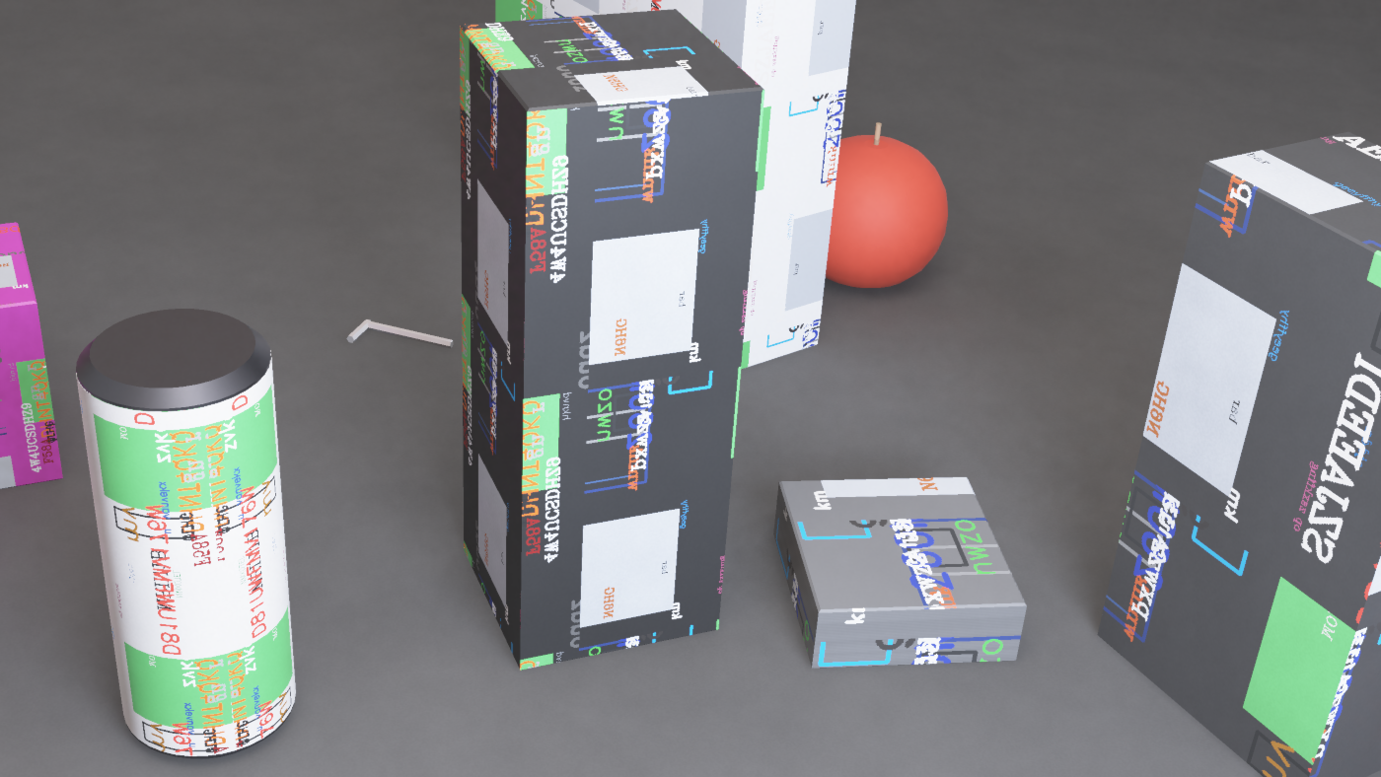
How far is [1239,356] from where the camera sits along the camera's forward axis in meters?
0.534

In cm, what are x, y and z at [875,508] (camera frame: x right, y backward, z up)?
(6.7, -63.8, -4.3)

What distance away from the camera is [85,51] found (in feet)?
3.419

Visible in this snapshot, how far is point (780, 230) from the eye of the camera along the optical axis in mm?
742

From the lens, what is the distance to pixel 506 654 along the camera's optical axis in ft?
1.952

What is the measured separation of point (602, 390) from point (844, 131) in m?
0.501

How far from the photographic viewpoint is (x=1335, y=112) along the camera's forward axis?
1.079m

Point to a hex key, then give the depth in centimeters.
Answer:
[399, 333], 77.3 centimeters

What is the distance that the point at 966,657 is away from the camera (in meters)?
0.603

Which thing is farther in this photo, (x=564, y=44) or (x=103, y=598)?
(x=103, y=598)

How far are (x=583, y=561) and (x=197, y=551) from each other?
0.129 meters

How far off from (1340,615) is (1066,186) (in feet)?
1.550

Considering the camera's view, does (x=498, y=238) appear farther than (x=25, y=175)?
No

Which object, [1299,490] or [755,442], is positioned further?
[755,442]

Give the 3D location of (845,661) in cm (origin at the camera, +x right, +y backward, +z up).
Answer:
(5.3, -59.7, -9.3)

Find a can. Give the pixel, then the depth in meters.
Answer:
[190, 528], 0.495 meters

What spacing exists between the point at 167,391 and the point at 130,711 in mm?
121

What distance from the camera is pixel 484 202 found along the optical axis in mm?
542

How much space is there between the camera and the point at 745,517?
0.672 meters
